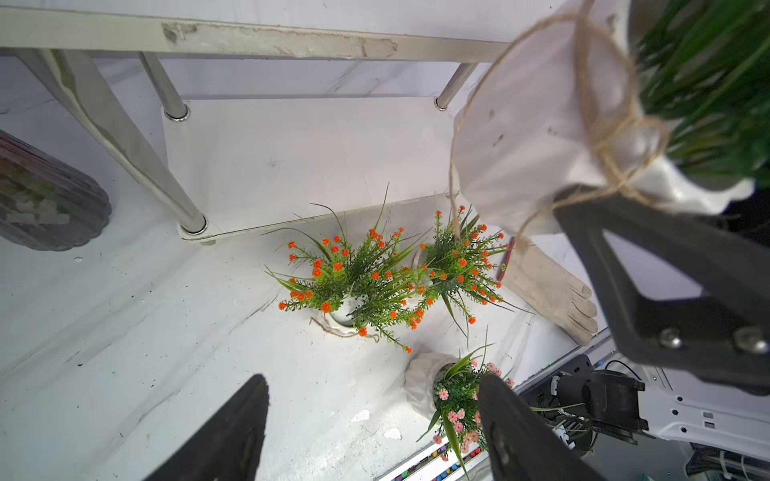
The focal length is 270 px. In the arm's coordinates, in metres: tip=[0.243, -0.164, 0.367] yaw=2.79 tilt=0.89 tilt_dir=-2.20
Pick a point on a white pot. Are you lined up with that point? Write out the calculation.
White pot: at (426, 364)
Where the gripper would land if lowered straight down: (303, 359)
Error right in the image ≈ 0.175 m
Error up in the image ≈ -0.007 m
Image right, in the arm's axes = (cos(yaw), sin(yaw)) = (cos(2.79), sin(2.79)) = (-0.939, 0.344)
Image up, in the arm's axes = (-sin(yaw), cos(yaw)) = (-0.344, -0.939)
Move = error right × image right + error up × image up = 0.175 × (-0.939, 0.344) + (-0.007) × (-0.344, -0.939) = (-0.162, 0.067) m
Goal = tip + move = (0.243, -0.164) + (-0.162, 0.067) = (0.081, -0.097) m
Distance to move = √((-0.162)² + 0.067²) = 0.175 m
Lined up (within 0.02 m)? 0.175 ≥ 0.02, so no
